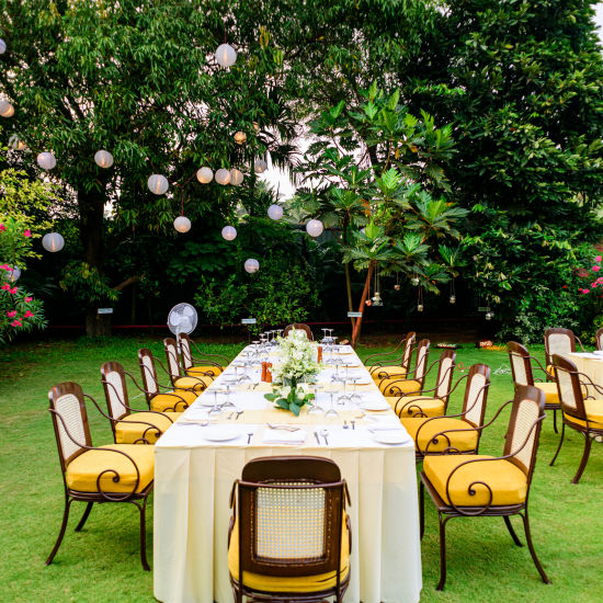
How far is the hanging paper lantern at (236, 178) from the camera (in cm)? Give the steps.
Edges: (236, 168), (236, 186)
Real span ≈ 32.3 cm
Span in pixels = 186 - 168 = 18 px
Focal length ≈ 450 px
Distance from the camera = focal length · real span / span in pixels = 450 · 32.3 / 18 = 807.5 cm
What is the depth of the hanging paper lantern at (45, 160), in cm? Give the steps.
Edges: (36, 161), (56, 161)
Real span ≈ 31.3 cm
Span in pixels = 56 - 36 = 20 px
Distance from the camera = focal length · real span / span in pixels = 450 · 31.3 / 20 = 704.2 cm
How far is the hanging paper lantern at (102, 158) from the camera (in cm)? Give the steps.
Edges: (94, 159), (113, 159)
Real span ≈ 31.1 cm
Span in pixels = 113 - 94 = 19 px
Distance from the camera = focal length · real span / span in pixels = 450 · 31.1 / 19 = 736.6 cm
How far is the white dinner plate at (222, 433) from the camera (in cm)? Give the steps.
Edges: (203, 434), (242, 434)
Real span ≈ 21.0 cm
Span in pixels = 242 - 203 = 39 px
Distance from the camera = focal length · real span / span in pixels = 450 · 21.0 / 39 = 242.3 cm
